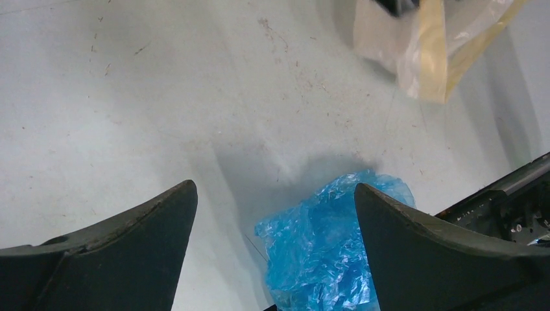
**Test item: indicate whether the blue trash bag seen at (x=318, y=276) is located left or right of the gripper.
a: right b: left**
a: right

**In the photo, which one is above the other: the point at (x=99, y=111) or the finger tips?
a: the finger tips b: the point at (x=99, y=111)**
b: the point at (x=99, y=111)

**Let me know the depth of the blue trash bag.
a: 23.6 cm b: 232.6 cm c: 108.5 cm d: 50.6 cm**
a: 23.6 cm

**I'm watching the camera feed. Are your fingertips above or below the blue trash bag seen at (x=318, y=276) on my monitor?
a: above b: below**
a: above

